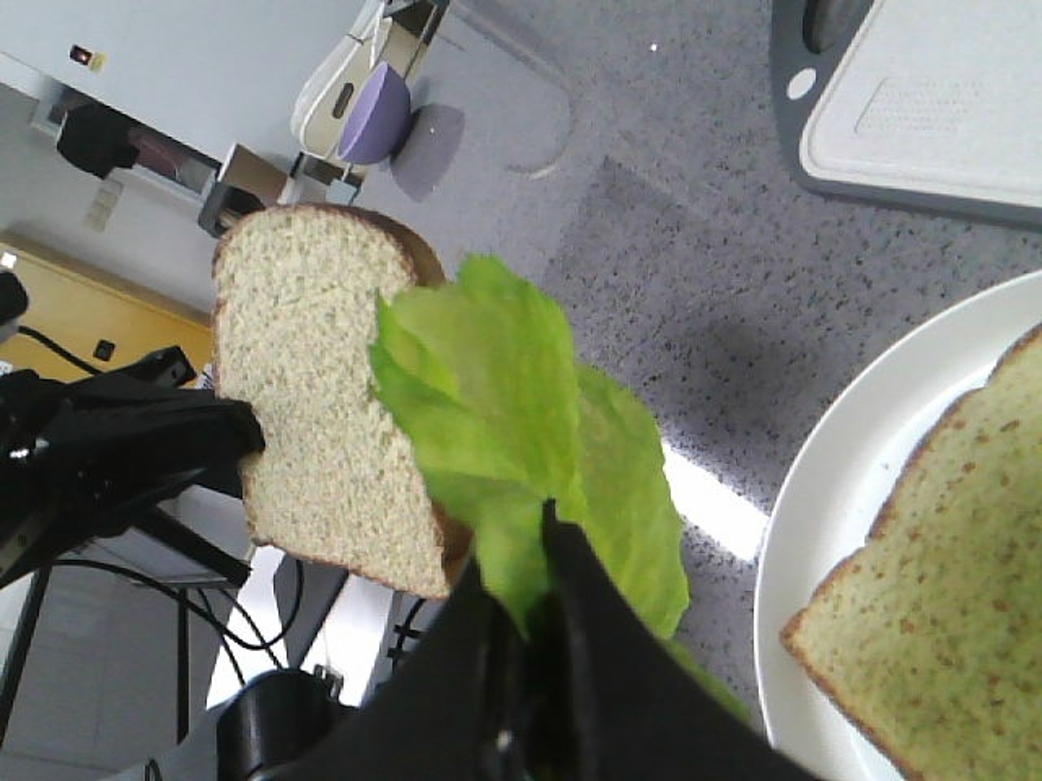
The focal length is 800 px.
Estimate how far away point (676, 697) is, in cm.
7.2
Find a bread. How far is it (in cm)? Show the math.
Position in the image: (334, 492)
Edges: (318, 205), (350, 570)
Apparent span = √((350 - 318)² + (570 - 205)²) = 366 px
Actual span ≈ 13.8 cm
Distance = focal length × actual span / apparent span = 800 × 13.8 / 366 = 30.2 cm
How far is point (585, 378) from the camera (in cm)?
15.8
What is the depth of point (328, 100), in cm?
132.7
